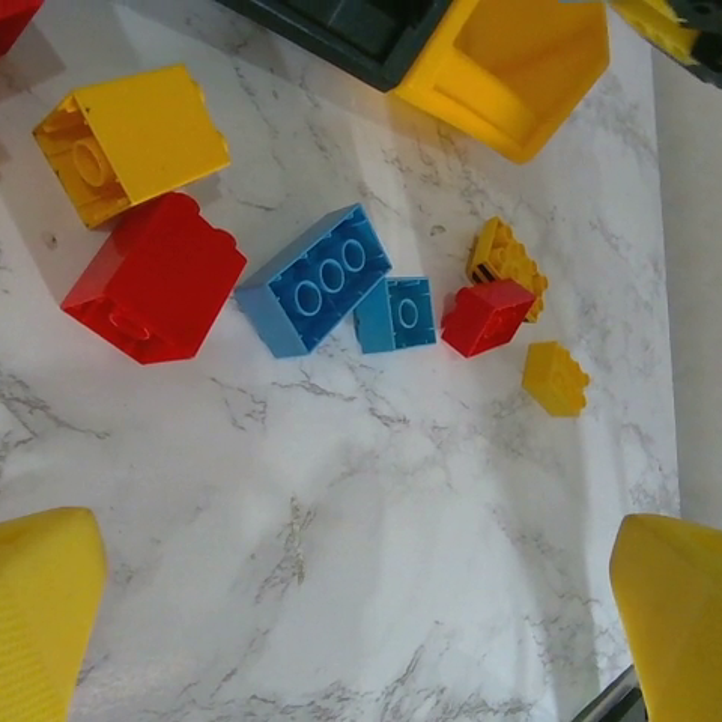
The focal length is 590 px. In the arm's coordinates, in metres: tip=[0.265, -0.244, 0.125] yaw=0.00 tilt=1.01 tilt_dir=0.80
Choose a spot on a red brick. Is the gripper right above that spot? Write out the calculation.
Red brick: pixel (158, 279)
Where the gripper would land: (68, 492)
Gap right in the image ≈ 0.007 m
Gap up in the image ≈ 0.061 m
Image right, in the arm's axes = (cos(yaw), sin(yaw)) = (cos(0.00), sin(0.00)) = (1.000, 0.000)
Image up, in the arm's axes = (-sin(yaw), cos(yaw)) = (0.000, 1.000)
Move = gap right × image right + gap up × image up = 0.007 × (1.000, 0.000) + 0.061 × (0.000, 1.000) = (0.007, 0.061) m
New position = tip + move = (0.265, -0.244) + (0.007, 0.061) = (0.272, -0.183) m
Length of the move = √(0.007² + 0.061²) = 0.061 m
Lined up (within 0.02 m)? 0.061 ≥ 0.02, so no
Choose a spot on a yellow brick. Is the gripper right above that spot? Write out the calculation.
Yellow brick: pixel (131, 140)
Where the gripper would land: (68, 492)
Gap right in the image ≈ -0.004 m
Gap up in the image ≈ 0.097 m
Image right, in the arm's axes = (cos(yaw), sin(yaw)) = (cos(0.00), sin(0.00)) = (1.000, 0.000)
Image up, in the arm's axes = (-sin(yaw), cos(yaw)) = (0.000, 1.000)
Move = gap right × image right + gap up × image up = -0.004 × (1.000, 0.000) + 0.097 × (0.000, 1.000) = (-0.004, 0.097) m
New position = tip + move = (0.265, -0.244) + (-0.004, 0.097) = (0.261, -0.147) m
Length of the move = √((-0.004)² + 0.097²) = 0.097 m
Lined up (within 0.02 m)? 0.097 ≥ 0.02, so no
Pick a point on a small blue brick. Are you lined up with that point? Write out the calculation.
Small blue brick: pixel (397, 315)
Where the gripper would land: (68, 492)
Gap right in the image ≈ 0.124 m
Gap up in the image ≈ 0.071 m
Image right, in the arm's axes = (cos(yaw), sin(yaw)) = (cos(0.00), sin(0.00)) = (1.000, 0.000)
Image up, in the arm's axes = (-sin(yaw), cos(yaw)) = (0.000, 1.000)
Move = gap right × image right + gap up × image up = 0.124 × (1.000, 0.000) + 0.071 × (0.000, 1.000) = (0.124, 0.071) m
New position = tip + move = (0.265, -0.244) + (0.124, 0.071) = (0.389, -0.173) m
Length of the move = √(0.124² + 0.071²) = 0.143 m
Lined up (within 0.02 m)? 0.143 ≥ 0.02, so no
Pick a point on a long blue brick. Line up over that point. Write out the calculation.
Long blue brick: pixel (316, 282)
Where the gripper would land: (68, 492)
Gap right in the image ≈ 0.076 m
Gap up in the image ≈ 0.076 m
Image right, in the arm's axes = (cos(yaw), sin(yaw)) = (cos(0.00), sin(0.00)) = (1.000, 0.000)
Image up, in the arm's axes = (-sin(yaw), cos(yaw)) = (0.000, 1.000)
Move = gap right × image right + gap up × image up = 0.076 × (1.000, 0.000) + 0.076 × (0.000, 1.000) = (0.076, 0.076) m
New position = tip + move = (0.265, -0.244) + (0.076, 0.076) = (0.341, -0.168) m
Length of the move = √(0.076² + 0.076²) = 0.107 m
Already lined up (within 0.02 m)? 0.107 ≥ 0.02, so no
